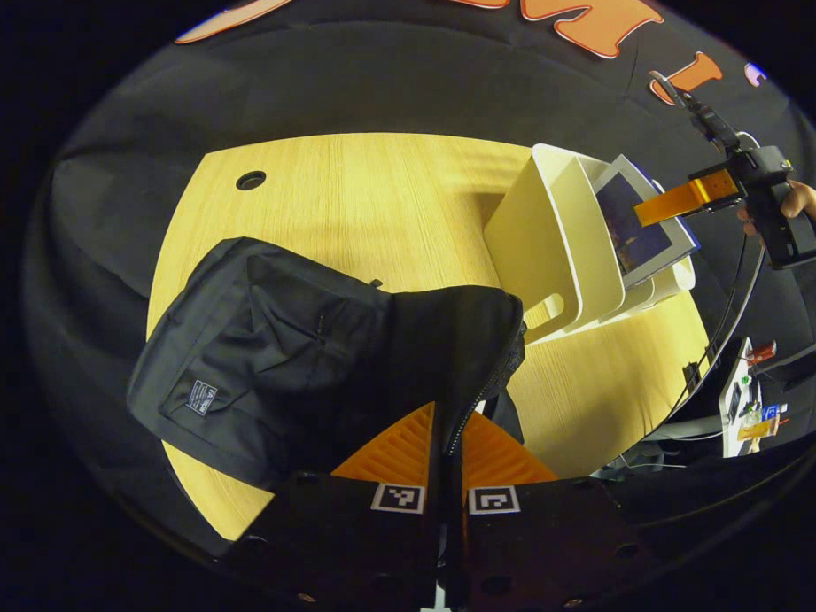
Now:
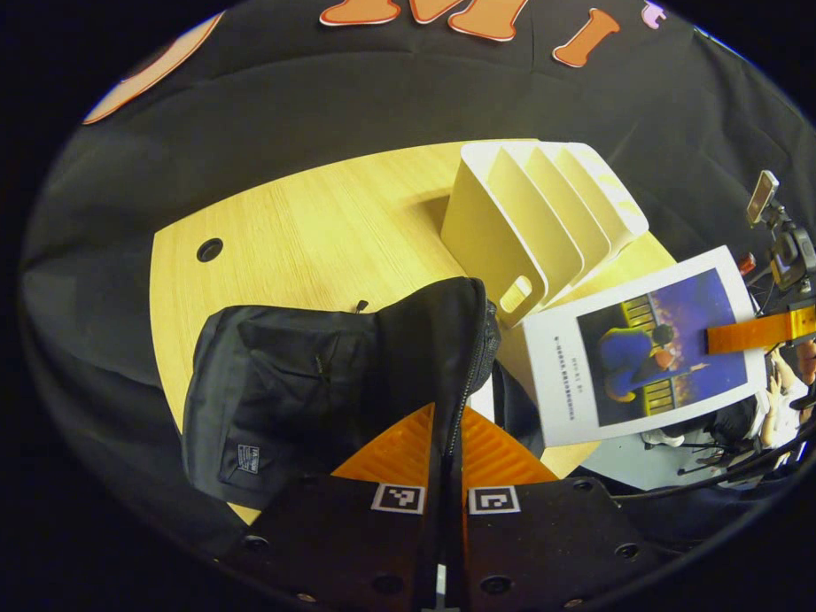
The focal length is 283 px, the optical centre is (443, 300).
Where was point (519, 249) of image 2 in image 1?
[564, 267]
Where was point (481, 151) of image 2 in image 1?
[553, 155]
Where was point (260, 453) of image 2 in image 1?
[216, 395]
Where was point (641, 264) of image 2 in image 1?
[671, 320]
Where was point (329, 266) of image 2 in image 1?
[360, 228]
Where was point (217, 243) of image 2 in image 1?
[260, 176]
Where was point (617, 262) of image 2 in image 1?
[651, 311]
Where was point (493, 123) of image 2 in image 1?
[572, 138]
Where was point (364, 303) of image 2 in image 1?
[381, 282]
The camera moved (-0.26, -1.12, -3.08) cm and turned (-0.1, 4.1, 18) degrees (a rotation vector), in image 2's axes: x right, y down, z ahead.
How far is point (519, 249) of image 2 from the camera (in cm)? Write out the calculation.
Match in image 1: (564, 267)
Lens distortion: too large to triangulate
Estimated depth ≈ 31.7 cm
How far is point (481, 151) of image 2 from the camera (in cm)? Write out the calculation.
Match in image 1: (553, 155)
Lens distortion: too large to triangulate
Estimated depth ≈ 35.1 cm
